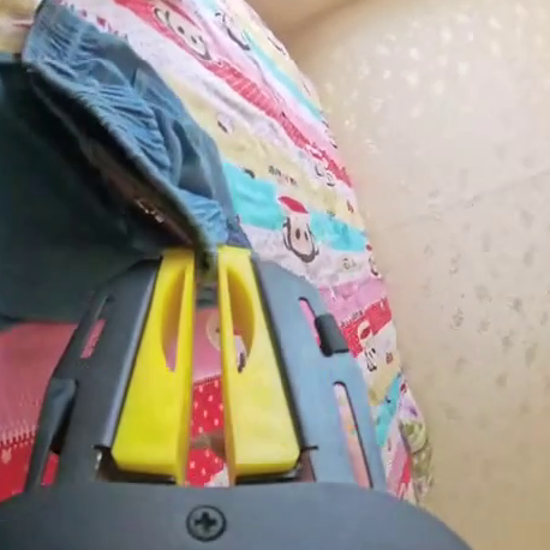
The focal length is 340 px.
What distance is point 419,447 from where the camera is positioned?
117.7cm

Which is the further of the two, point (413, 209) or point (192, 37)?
point (413, 209)

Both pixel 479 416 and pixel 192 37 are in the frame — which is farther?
pixel 479 416

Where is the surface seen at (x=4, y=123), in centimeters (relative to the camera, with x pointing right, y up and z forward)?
(-18.5, 10.9, 17.1)

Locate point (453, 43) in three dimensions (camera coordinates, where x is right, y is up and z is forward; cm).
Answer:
(91.3, 107.1, 130.4)

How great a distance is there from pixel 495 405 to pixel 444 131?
1.196 meters

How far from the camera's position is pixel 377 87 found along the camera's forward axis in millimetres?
1476

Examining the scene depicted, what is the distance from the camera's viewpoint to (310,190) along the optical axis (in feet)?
2.856

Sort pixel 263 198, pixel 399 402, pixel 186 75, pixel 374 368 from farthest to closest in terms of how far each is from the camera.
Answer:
pixel 399 402, pixel 374 368, pixel 263 198, pixel 186 75

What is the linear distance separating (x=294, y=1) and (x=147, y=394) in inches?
76.62

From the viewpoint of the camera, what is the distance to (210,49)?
1.953 feet

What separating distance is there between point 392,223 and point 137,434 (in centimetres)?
154.3

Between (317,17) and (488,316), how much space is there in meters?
1.696

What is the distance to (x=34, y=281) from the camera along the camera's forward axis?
0.594 ft

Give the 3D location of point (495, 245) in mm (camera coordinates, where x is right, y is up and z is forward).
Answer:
(939, 114, 1291)

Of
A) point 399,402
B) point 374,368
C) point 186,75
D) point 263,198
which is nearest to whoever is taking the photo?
point 186,75

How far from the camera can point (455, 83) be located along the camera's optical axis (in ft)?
4.336

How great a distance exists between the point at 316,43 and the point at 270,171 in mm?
1409

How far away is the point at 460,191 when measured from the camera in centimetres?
134.7

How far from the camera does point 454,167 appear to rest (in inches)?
53.25

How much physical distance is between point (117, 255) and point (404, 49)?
1768mm

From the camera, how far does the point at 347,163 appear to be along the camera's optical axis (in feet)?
5.105

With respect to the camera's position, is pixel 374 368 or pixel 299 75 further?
pixel 299 75
